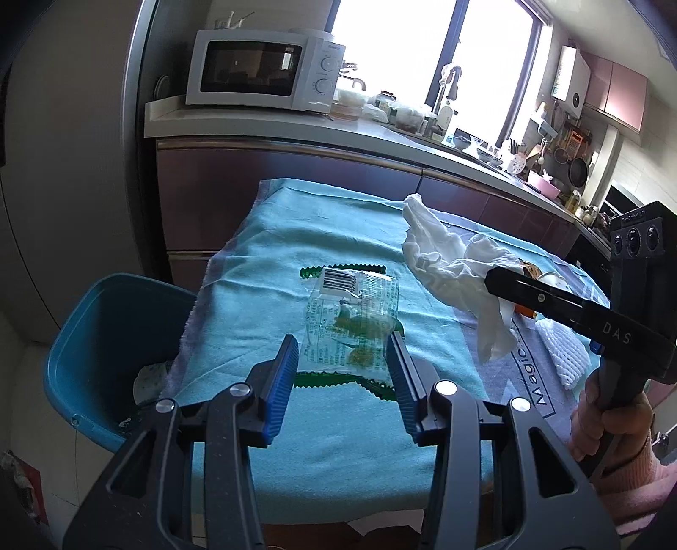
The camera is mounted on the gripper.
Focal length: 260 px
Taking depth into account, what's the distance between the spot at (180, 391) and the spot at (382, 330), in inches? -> 5.6
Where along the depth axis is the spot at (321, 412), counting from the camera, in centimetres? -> 15.7
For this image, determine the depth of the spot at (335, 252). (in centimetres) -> 30.0
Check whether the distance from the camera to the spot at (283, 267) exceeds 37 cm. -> no
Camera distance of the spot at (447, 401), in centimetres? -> 6.9
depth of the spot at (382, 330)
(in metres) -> 0.119
